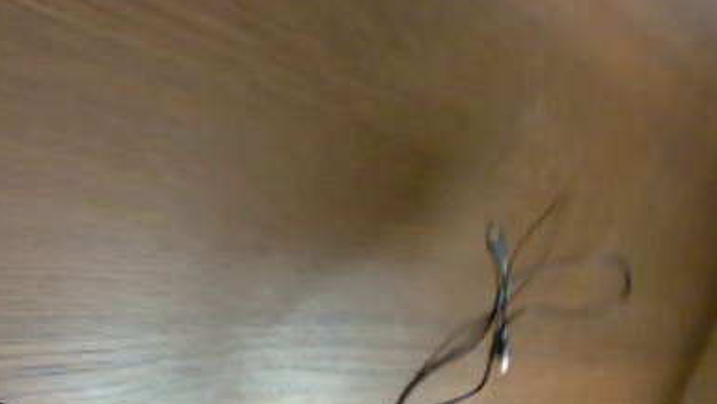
Question: More than 30 inches between the camera and pixel [418, 269]? Answer in JSON.
Answer: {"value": false}

Question: camera to pixel [311, 103] distance pls
Measure in inches. Answer in JSON.
Answer: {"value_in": 12.7}

Question: Does pixel [293, 215] sit beyond the 30 inches mark from the camera? Answer in JSON.
Answer: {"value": false}

